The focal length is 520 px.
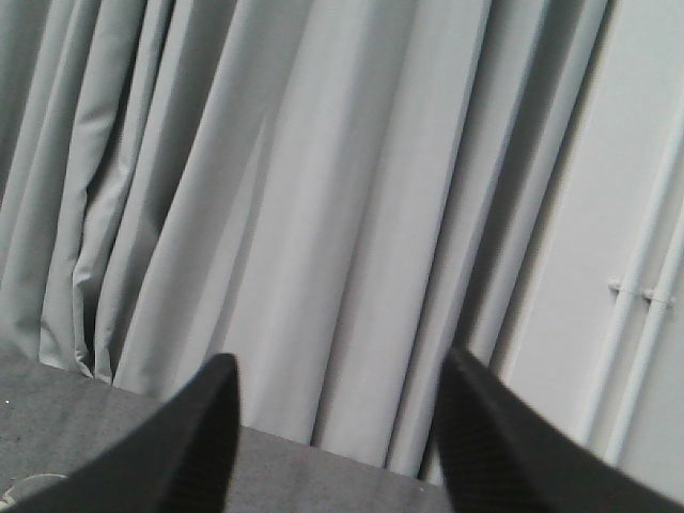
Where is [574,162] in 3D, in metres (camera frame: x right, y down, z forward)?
(0.320, -0.115, 0.738)

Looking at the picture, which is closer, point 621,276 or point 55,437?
point 55,437

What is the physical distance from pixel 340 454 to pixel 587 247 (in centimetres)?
45.9

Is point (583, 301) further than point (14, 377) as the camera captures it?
Yes

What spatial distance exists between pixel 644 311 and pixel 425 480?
39.2cm

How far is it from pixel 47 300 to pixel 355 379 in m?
0.450

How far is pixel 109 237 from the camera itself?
72.5cm

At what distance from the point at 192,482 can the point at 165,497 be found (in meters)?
0.014

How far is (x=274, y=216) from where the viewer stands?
2.570 ft

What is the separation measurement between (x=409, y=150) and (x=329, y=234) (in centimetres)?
16.4

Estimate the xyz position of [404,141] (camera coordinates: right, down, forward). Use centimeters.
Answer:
(8.3, -14.6, 74.0)

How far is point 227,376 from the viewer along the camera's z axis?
9.9 centimetres

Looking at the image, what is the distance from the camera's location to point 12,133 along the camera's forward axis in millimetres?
764

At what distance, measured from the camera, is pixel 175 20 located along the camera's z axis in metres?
0.718

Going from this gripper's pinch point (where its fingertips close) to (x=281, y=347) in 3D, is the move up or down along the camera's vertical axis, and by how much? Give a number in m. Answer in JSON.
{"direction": "down", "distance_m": 0.115}

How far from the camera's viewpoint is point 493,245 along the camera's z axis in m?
0.764

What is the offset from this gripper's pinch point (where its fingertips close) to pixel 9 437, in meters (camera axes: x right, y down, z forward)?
(-0.346, 0.166, 0.423)

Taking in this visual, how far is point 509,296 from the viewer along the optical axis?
76.1 cm

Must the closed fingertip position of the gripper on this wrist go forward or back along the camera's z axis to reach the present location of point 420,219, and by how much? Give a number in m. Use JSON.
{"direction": "forward", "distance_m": 0.612}

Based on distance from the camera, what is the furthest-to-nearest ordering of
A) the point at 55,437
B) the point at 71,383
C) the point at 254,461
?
the point at 71,383 > the point at 254,461 > the point at 55,437

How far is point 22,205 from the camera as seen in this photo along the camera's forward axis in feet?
2.367

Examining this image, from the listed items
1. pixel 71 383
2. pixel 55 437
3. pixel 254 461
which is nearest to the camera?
pixel 55 437

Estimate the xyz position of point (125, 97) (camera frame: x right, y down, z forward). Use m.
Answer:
(-0.312, -0.208, 0.747)

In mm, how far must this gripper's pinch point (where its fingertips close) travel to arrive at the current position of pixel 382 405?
668

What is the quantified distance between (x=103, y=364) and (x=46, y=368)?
75 mm

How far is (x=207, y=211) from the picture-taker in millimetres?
749

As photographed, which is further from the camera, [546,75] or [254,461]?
[546,75]
